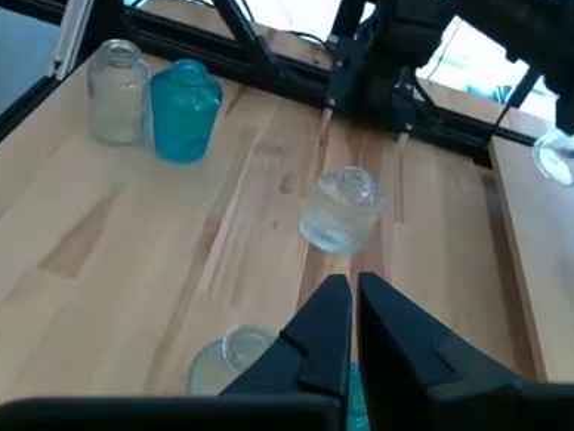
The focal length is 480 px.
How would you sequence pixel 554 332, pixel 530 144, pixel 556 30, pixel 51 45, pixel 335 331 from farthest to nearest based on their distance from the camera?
pixel 530 144 → pixel 51 45 → pixel 554 332 → pixel 556 30 → pixel 335 331

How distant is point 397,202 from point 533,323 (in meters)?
0.200

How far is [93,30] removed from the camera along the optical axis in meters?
0.603

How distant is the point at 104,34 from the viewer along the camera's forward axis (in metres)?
0.614

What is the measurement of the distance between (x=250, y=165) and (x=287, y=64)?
21.1 centimetres

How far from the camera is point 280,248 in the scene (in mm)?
467

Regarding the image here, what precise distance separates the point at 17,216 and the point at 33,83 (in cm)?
20.3

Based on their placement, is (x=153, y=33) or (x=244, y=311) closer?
(x=244, y=311)

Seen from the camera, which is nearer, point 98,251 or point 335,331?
point 335,331

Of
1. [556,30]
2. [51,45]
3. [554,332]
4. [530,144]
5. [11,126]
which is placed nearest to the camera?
[556,30]

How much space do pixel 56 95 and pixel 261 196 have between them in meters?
0.257

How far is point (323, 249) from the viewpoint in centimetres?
47.8

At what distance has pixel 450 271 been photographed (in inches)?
19.62

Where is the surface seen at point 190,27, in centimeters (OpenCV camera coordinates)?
(-13.6, -26.6, 68.0)

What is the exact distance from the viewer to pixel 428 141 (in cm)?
65.8

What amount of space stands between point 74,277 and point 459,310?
35.2 cm

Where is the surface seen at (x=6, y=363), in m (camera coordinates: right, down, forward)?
(-0.194, 0.102, 0.338)

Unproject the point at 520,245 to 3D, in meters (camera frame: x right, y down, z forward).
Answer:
(0.242, 0.031, 0.486)

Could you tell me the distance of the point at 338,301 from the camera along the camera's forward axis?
8.7 cm

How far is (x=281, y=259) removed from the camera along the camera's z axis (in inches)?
17.99

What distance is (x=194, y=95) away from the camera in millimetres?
464

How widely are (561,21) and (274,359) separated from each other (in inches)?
16.79

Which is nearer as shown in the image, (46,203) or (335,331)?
(335,331)
